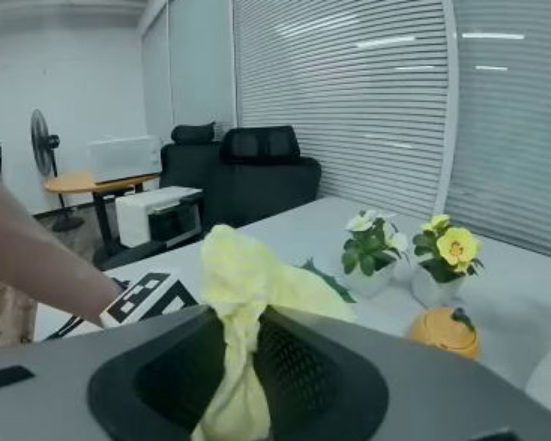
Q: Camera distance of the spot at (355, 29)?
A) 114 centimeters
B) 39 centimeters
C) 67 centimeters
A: C)
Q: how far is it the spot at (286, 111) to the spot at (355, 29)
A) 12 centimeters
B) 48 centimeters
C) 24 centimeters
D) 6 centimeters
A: B)
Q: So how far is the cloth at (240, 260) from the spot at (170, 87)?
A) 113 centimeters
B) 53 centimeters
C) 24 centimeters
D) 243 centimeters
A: D)
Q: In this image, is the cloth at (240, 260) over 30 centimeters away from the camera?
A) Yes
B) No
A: B)
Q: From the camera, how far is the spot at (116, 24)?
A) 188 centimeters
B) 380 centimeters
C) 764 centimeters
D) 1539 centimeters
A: A)
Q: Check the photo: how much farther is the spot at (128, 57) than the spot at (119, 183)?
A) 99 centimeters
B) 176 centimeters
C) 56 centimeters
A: A)
